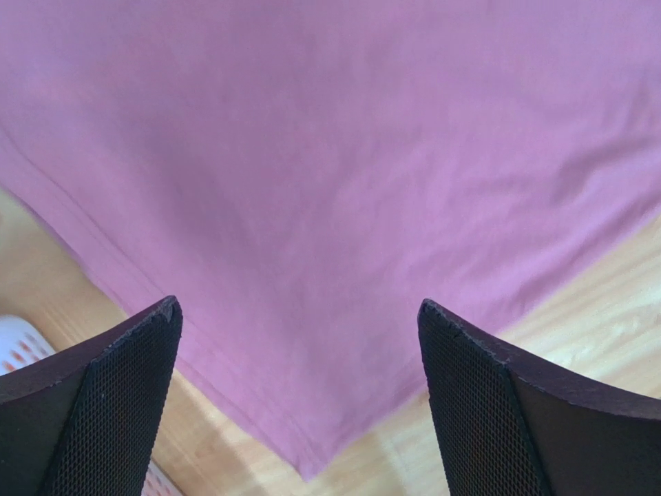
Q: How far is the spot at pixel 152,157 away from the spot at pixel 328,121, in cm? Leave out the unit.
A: 10.4
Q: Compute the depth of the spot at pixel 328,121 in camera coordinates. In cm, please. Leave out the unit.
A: 26.4
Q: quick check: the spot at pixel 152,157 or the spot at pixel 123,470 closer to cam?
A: spot at pixel 123,470
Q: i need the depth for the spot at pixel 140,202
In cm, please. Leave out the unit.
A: 25.5
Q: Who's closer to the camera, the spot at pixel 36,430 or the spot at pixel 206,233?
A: spot at pixel 36,430
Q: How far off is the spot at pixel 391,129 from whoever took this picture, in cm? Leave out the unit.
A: 27.3
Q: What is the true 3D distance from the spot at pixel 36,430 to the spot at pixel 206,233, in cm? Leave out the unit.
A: 21.0
